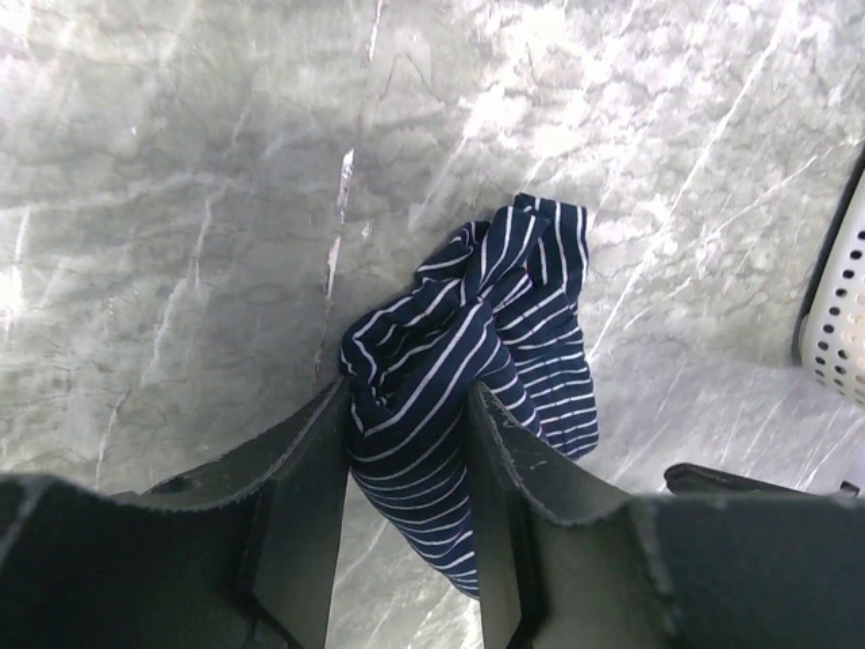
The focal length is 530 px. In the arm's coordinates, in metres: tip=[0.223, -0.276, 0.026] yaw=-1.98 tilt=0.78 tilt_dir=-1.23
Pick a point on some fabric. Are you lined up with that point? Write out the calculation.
Fabric: pixel (488, 317)
Where the gripper would land, going straight down: (409, 390)
Gap right in the picture ≈ 0.022 m
Gap up in the picture ≈ 0.020 m
Picture right, in the arm's axes = (cos(yaw), sin(yaw)) = (cos(-1.98), sin(-1.98)) = (-0.398, -0.917)
Picture up, in the arm's axes = (-sin(yaw), cos(yaw)) = (0.917, -0.398)
Move = gap right × picture right + gap up × picture up = 0.022 × (-0.398, -0.917) + 0.020 × (0.917, -0.398) = (0.010, -0.028) m
New position = tip + move = (0.223, -0.276) + (0.010, -0.028) = (0.233, -0.304) m
Distance to move = √(0.010² + (-0.028)²) = 0.030 m
Lined up (within 0.02 m)? 0.030 ≥ 0.02, so no
